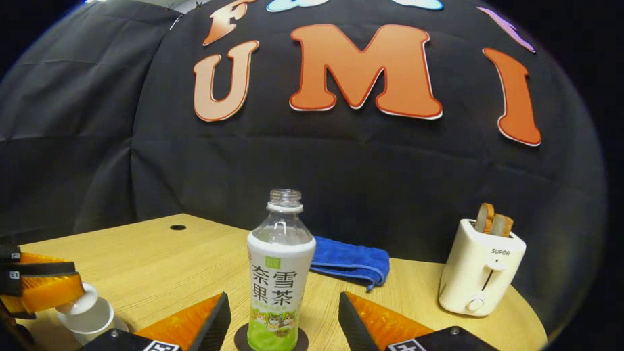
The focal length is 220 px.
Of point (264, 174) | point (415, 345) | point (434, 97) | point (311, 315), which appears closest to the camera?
point (415, 345)

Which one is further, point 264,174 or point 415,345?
point 264,174

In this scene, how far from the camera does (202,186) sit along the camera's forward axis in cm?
66.4

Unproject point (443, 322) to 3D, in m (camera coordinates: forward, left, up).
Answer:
(0.215, -0.224, -0.245)

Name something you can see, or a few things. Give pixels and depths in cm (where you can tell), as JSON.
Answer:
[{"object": "folded blue towel", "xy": [351, 262]}, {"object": "teacup", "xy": [85, 316]}, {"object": "white toaster", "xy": [480, 268]}, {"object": "dark round coaster", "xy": [246, 350], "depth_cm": 15.8}]

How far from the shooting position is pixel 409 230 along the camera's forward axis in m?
0.476

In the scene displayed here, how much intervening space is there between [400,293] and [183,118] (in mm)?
847

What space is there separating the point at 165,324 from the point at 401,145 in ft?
1.678

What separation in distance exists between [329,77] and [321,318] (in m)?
0.568

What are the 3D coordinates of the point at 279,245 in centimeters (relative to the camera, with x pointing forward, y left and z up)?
(14.5, 2.2, -5.7)

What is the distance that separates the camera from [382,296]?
303 mm

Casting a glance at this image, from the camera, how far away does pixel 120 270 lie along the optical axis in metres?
0.253

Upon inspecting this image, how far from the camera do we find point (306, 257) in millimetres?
153

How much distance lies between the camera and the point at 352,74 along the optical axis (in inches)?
18.63

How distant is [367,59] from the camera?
45.5 centimetres

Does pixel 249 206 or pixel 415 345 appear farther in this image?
pixel 249 206

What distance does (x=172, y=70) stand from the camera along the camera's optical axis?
623 millimetres
